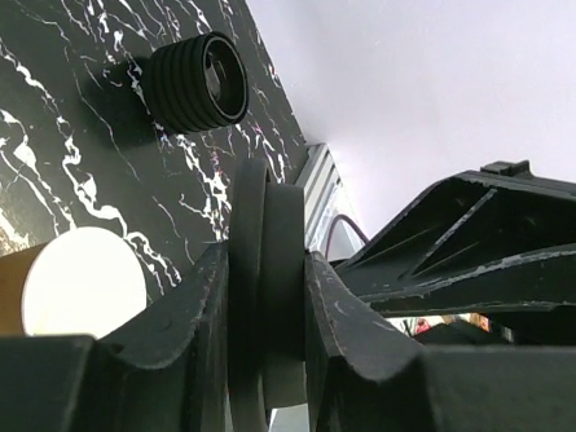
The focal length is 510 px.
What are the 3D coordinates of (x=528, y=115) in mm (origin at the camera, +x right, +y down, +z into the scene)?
(352, -147, 736)

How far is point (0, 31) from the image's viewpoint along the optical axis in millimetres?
359

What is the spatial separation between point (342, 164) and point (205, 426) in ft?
2.720

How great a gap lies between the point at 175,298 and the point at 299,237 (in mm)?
50

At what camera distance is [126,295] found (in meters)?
0.321

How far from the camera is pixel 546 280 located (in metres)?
0.142

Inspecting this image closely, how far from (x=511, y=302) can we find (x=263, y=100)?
1.936 ft

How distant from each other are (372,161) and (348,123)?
0.268ft

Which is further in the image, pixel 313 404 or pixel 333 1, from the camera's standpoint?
pixel 333 1

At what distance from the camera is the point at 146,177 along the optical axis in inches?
18.96

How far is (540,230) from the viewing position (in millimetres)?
165

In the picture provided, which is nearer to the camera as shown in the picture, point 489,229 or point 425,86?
point 489,229

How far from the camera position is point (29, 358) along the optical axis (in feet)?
0.109

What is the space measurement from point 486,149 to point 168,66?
53.8 cm

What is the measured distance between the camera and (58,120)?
1.305ft

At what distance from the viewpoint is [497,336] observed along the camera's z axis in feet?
0.634

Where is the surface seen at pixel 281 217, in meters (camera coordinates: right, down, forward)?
(-0.002, 0.000, 0.143)

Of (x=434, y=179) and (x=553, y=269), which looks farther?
(x=434, y=179)

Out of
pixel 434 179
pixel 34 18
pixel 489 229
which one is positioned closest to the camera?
pixel 489 229

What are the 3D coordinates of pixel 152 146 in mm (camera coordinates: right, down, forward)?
(-134, -68, 491)

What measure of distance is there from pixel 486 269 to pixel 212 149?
46.4 centimetres

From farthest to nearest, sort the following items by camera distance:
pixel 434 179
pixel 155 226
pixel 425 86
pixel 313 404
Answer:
pixel 434 179 > pixel 425 86 > pixel 155 226 > pixel 313 404

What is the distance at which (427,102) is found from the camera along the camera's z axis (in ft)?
2.520
